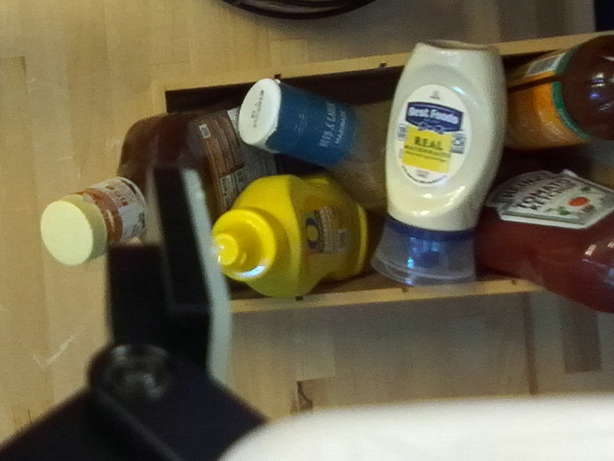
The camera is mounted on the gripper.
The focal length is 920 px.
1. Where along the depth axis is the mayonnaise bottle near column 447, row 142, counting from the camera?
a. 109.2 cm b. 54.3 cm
b
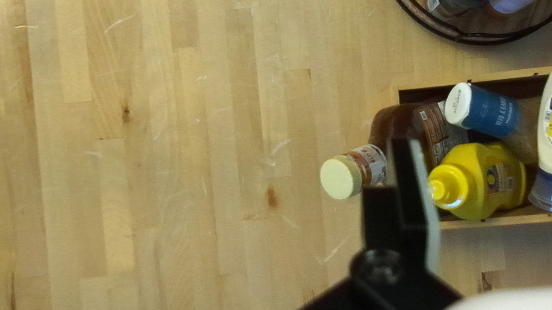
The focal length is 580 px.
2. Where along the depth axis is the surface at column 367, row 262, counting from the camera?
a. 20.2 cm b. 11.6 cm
b
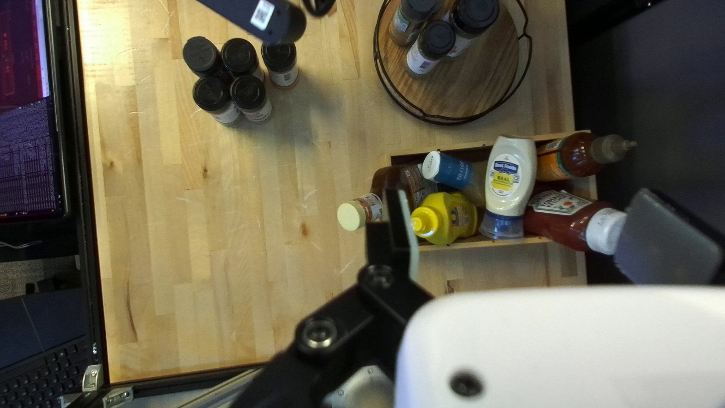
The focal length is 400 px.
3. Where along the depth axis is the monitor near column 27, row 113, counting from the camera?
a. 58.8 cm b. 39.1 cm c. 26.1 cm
a
